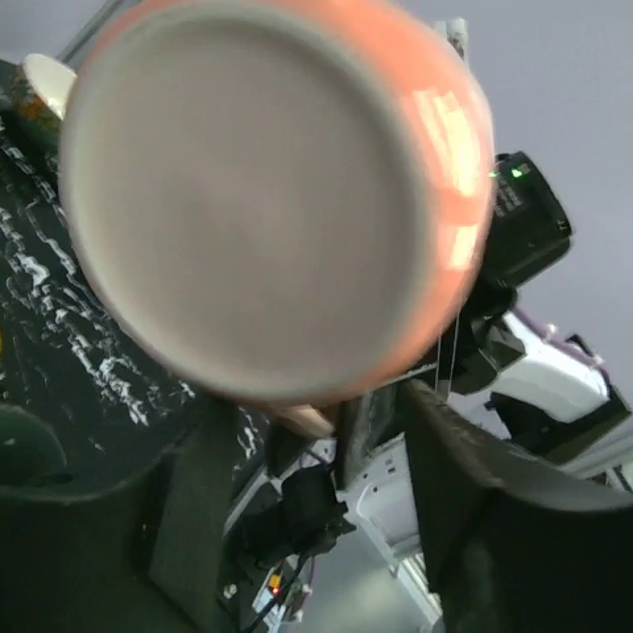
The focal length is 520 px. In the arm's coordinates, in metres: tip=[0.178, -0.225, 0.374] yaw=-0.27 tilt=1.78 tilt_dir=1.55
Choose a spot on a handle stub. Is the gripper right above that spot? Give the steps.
Handle stub: pixel (301, 420)
Spot straight below the gripper: (287, 410)
Gap right in the picture ≈ 0.003 m
Gap up in the picture ≈ -0.006 m
Picture right, in the arm's axes = (cos(yaw), sin(yaw)) = (cos(-0.27), sin(-0.27)) = (0.964, -0.267)
Picture up, in the arm's axes = (-sin(yaw), cos(yaw)) = (0.267, 0.964)
Move = gap right × picture right + gap up × picture up = 0.003 × (0.964, -0.267) + (-0.006) × (0.267, 0.964) = (0.001, -0.007) m
Target = tip + move = (0.178, -0.225) + (0.001, -0.007) = (0.179, -0.232) m
Length of the move = √(0.001² + (-0.007)²) = 0.007 m
Lined up (within 0.02 m)? 0.007 < 0.02, so yes
